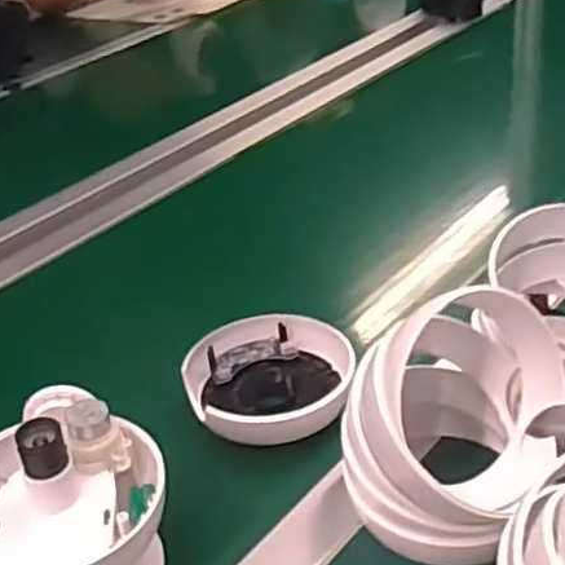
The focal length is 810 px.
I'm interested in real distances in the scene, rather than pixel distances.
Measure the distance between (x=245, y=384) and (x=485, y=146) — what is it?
4.623ft

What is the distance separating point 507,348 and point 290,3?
92.86 inches

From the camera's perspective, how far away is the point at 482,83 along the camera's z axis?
69.66 inches

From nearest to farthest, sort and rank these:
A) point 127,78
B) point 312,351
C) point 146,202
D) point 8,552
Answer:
point 8,552, point 312,351, point 146,202, point 127,78

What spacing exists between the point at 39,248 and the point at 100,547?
1.967ft

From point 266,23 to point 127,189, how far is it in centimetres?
175.2

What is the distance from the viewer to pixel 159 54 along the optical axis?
1.91m

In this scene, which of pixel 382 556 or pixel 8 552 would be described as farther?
pixel 382 556

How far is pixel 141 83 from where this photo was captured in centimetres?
194.0

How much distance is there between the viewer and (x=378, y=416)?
0.41 metres

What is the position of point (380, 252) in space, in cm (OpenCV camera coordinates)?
(21.3, -6.4, 176.8)

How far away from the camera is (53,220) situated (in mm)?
964

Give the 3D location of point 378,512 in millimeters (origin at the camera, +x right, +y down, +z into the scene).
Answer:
(53, 128, 448)

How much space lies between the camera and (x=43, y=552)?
0.40 meters

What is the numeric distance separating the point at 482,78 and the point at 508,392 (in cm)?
140.3

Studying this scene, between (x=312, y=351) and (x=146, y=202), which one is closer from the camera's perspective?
(x=312, y=351)

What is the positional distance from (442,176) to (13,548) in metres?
1.56

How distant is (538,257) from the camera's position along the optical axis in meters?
0.57

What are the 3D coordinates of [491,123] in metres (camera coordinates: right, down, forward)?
(0.463, -0.352, 1.819)

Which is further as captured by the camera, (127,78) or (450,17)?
(127,78)

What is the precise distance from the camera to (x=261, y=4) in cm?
260.3

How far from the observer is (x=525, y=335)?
1.530 feet

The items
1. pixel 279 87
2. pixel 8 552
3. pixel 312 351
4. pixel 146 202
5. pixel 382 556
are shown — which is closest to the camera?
pixel 8 552
